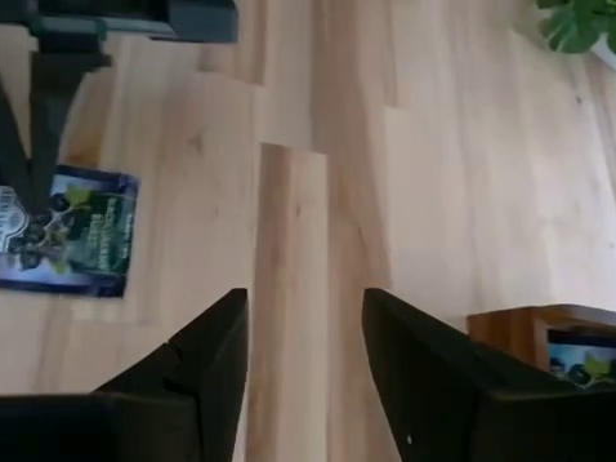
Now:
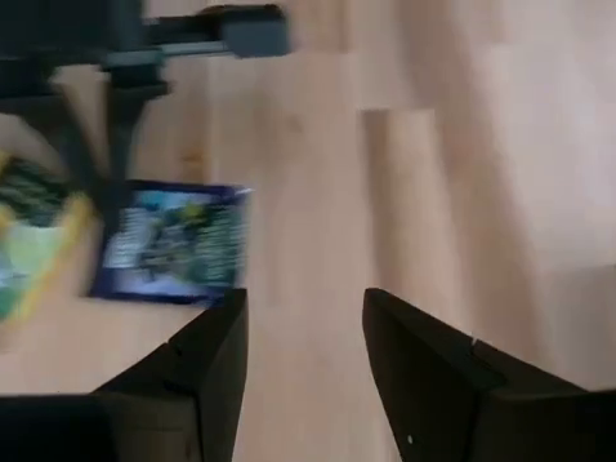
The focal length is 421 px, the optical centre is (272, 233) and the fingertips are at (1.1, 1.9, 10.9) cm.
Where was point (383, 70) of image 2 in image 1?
[289, 109]
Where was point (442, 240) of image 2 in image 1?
[320, 277]
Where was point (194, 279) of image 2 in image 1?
[76, 268]
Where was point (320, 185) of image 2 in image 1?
[212, 203]
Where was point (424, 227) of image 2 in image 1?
[305, 263]
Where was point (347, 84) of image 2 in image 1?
[254, 115]
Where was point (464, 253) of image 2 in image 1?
[338, 292]
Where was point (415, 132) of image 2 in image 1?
[311, 173]
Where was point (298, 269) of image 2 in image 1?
[181, 275]
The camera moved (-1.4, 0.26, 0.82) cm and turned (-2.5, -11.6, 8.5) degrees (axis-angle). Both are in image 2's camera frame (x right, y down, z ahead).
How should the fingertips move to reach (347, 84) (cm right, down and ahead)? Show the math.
Match in image 1: (254, 115)
Lens distortion: small
With the camera's turn undone = (254, 115) rotated by (2.5, 11.6, -8.5) degrees = (321, 92)
Parallax in x = 321 - 347 = -26 px
Pixels from centre = 321 - 272 = 49 px
Depth = (focal length * move right - pixels from centre * move ahead) / parallax = (421 * (-1.4) - 49 * 0.82) / (-26) = (-589.4 - 40.18) / (-26) = -629.58 / (-26) = 24.2 cm
Right of the camera = (x - centre x) * depth / focal length = (347 - 272) * 24.2 / 421 = 4.3 cm
Down from the camera = (y - centre y) * depth / focal length = (84 - 233) * 24.2 / 421 = -8.6 cm
From the fingertips = (right, down, depth) - fingertips = (4.3, -8.6, 24.2) - (1.1, 1.9, 10.9) = (3.2, -10.5, 13.3) cm
If I closed now, would that point be between the fingertips? no
